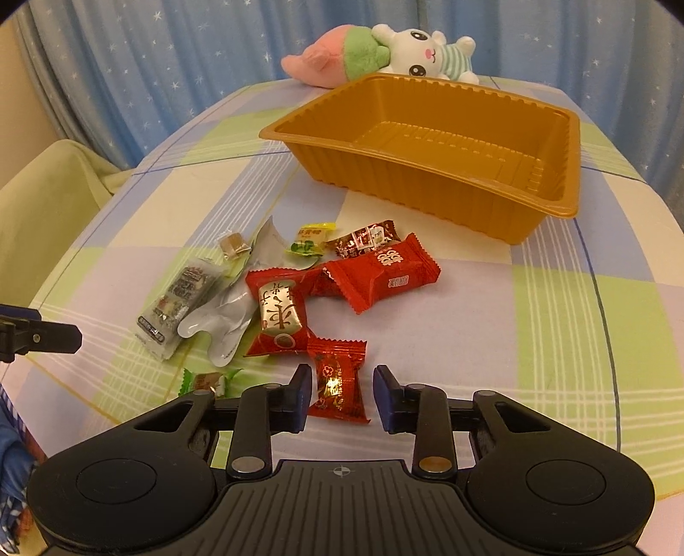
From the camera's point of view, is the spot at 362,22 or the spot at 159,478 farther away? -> the spot at 362,22
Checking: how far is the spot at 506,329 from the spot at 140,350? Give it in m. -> 0.271m
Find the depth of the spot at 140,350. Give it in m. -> 0.220m
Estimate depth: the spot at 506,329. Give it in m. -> 0.184m
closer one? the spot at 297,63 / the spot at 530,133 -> the spot at 530,133
